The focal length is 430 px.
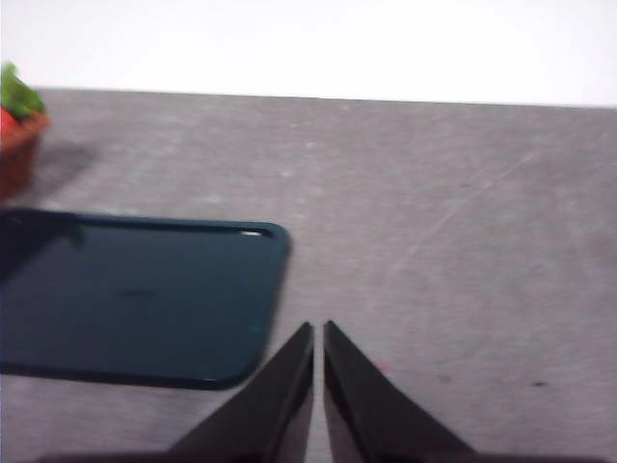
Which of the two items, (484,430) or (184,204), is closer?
(484,430)

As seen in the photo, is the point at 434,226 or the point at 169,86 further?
the point at 169,86

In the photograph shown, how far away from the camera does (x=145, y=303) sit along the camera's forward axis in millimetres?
296

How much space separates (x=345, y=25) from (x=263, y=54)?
0.132m

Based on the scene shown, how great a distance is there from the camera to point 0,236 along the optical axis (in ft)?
1.183

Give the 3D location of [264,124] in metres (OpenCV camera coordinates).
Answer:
(-0.071, -0.145, 0.597)

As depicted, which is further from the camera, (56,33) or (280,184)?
(56,33)

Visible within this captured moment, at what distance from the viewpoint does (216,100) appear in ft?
2.237

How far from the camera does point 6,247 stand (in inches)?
13.67

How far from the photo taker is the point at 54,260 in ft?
1.092

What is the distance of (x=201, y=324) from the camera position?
28.0 cm

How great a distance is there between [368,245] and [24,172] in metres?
0.337

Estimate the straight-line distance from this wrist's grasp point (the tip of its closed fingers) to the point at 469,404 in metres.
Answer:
0.155

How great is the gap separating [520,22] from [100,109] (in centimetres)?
62.2

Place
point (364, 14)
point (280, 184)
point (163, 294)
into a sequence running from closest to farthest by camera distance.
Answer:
1. point (163, 294)
2. point (280, 184)
3. point (364, 14)

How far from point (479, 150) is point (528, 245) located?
0.202 metres

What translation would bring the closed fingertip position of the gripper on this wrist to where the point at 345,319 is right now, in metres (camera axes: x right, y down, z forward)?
(0.019, 0.030, 0.167)

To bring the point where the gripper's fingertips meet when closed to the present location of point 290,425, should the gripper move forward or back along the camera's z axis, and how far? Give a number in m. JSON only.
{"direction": "back", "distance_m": 0.044}

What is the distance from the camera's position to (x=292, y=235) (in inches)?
14.61

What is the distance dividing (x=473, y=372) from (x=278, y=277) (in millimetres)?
145

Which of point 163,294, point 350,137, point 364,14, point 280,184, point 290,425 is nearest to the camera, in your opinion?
point 290,425

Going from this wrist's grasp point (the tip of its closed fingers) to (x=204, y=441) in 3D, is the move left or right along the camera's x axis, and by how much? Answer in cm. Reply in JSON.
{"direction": "left", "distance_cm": 1.8}

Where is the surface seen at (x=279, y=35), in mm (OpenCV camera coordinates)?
(-56, -295, 660)

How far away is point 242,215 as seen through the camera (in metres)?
0.397

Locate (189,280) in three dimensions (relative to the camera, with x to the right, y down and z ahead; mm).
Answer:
(-92, 36, 317)

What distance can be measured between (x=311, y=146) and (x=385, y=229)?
0.646ft

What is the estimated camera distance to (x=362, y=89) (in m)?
0.696
